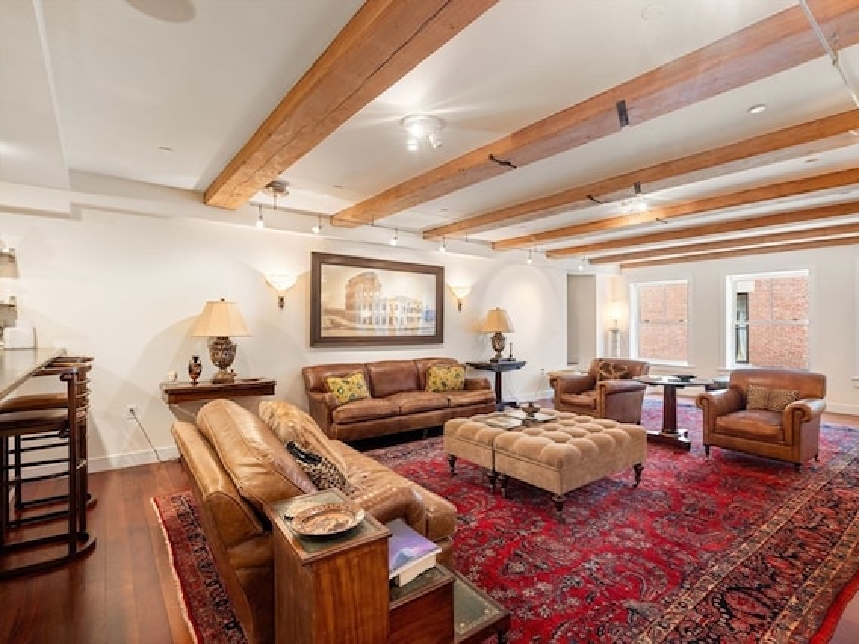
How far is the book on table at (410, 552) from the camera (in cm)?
152.8
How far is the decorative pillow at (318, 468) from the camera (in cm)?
205.3
